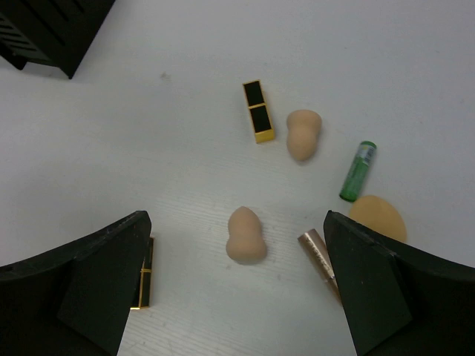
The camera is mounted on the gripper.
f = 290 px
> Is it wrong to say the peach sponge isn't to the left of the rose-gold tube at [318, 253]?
yes
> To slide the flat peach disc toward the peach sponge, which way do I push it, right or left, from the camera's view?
left
